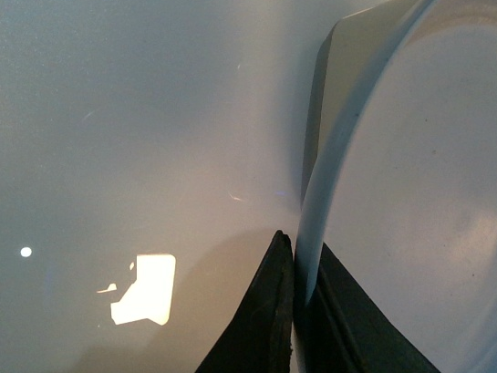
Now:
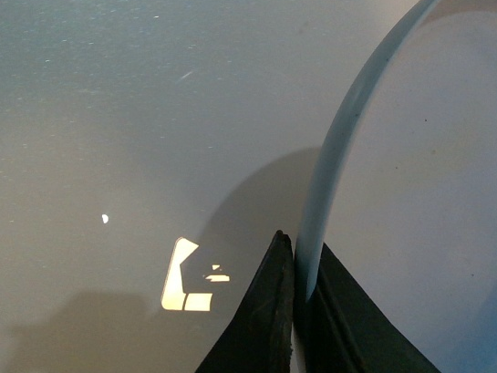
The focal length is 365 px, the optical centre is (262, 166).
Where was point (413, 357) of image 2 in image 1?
on the gripper
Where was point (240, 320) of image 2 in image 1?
on the gripper
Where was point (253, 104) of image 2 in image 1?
out of view
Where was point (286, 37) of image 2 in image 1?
out of view
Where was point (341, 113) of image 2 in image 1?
moved
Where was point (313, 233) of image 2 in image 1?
on the gripper
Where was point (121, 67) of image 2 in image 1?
out of view
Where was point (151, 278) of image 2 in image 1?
out of view
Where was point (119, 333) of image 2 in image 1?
out of view
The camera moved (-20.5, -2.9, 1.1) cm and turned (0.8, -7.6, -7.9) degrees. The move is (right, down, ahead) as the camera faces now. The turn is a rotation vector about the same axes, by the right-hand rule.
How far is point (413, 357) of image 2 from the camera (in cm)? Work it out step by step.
In image 1: it moves with the camera, so can't triangulate
Estimated depth ≈ 6.3 cm
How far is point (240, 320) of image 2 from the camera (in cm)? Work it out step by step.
In image 1: it moves with the camera, so can't triangulate
Estimated depth ≈ 7.0 cm
